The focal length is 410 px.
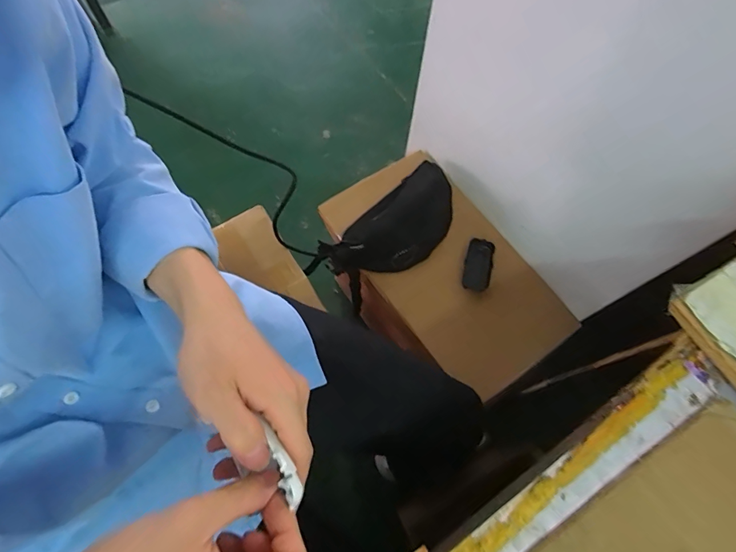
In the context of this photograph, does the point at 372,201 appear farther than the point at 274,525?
Yes

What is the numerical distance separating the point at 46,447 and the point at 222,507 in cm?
18.5

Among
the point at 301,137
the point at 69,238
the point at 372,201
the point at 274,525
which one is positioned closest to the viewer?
the point at 274,525

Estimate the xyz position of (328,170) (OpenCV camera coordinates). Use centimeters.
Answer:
(-12.5, -33.6, 132.0)

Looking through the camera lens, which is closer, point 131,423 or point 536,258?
point 131,423

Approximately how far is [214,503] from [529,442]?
0.764 m

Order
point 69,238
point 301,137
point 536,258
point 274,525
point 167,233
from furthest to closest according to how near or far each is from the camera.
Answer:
point 301,137, point 536,258, point 167,233, point 69,238, point 274,525

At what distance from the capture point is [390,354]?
1.009 meters

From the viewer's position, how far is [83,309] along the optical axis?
317 mm

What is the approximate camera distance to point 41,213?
0.263 meters

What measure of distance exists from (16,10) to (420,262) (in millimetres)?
691

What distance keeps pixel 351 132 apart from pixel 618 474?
3.941 ft

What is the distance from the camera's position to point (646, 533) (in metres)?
0.308

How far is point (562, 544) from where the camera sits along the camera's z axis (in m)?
0.303

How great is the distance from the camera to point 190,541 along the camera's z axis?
0.210m

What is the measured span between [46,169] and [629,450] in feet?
1.544

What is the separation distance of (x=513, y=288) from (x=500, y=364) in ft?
0.489

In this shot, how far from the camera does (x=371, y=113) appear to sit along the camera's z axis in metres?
1.348

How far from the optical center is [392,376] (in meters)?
0.998

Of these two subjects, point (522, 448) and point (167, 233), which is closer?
point (167, 233)

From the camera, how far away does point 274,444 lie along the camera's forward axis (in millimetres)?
258

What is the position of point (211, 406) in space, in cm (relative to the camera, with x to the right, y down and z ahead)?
(-9.5, 7.9, 25.0)

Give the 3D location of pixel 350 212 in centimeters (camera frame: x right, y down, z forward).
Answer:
(-3.8, -13.5, 88.3)
